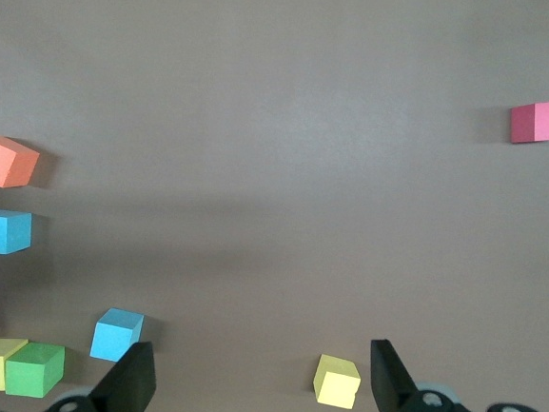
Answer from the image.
Operator: At what distance from the camera does the surface at x=178, y=35 appear? No need to be exact.
Robot: around 60 centimetres
Operator: How long would a straight line from the surface at x=496, y=93 to the surface at x=108, y=354 be? No need to be exact.
Robot: around 78 centimetres
Operator: Along the viewing direction, how far away is the surface at x=127, y=343? No need to be exact.
Robot: around 60 centimetres
Operator: Estimate depth: the surface at x=496, y=93. No need to be exact.
Robot: around 62 centimetres
Operator: Range to the surface at x=55, y=0? No need to be exact.
Robot: around 60 centimetres
Operator: If I'm looking through this camera, how far away is the surface at x=278, y=259? No need to be exact.
Robot: around 65 centimetres
Operator: Could you estimate how far the surface at x=483, y=44 is from the camera? No need to be exact.
Robot: around 61 centimetres
